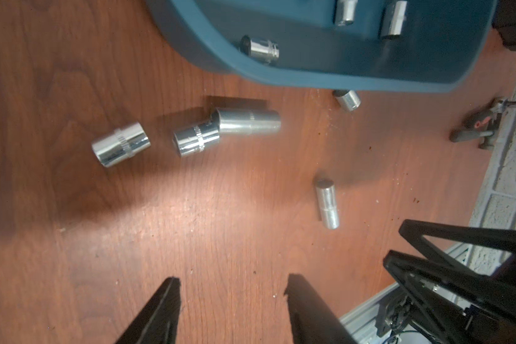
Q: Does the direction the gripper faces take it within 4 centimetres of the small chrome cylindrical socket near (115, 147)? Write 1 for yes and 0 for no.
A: 0
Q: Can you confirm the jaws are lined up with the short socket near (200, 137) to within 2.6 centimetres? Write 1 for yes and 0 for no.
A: 0
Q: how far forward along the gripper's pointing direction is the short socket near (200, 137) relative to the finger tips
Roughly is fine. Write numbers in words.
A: five centimetres
